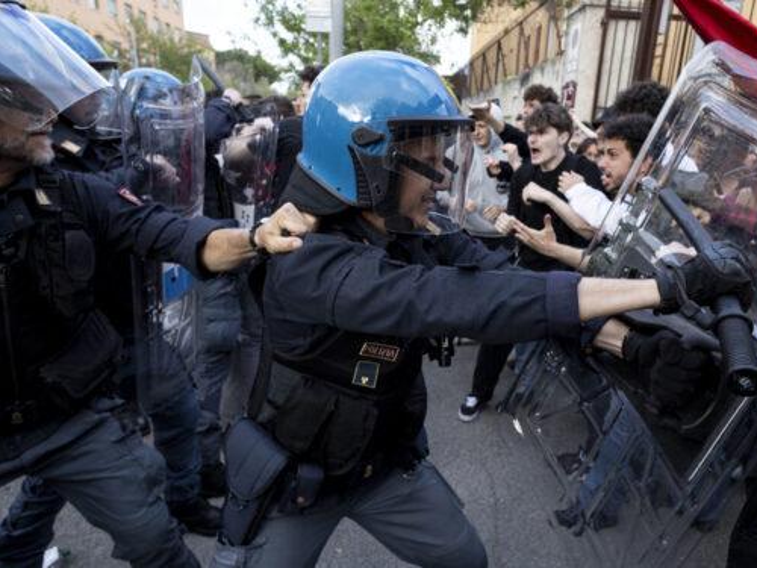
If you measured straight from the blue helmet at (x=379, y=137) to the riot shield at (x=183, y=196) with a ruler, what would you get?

I get 1.13 meters.

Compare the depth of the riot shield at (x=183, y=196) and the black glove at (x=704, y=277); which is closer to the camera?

The black glove is nearer the lens.

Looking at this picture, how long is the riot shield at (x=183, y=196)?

Best guess, 1.01 meters.

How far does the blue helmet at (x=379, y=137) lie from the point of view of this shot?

It's roughly 1.28 meters from the lens.

